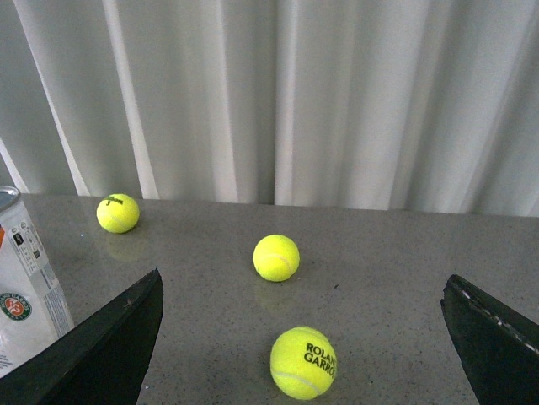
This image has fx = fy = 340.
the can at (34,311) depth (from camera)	28.7 centimetres.
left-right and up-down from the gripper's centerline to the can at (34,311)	21.1 centimetres left, 15.3 centimetres down.
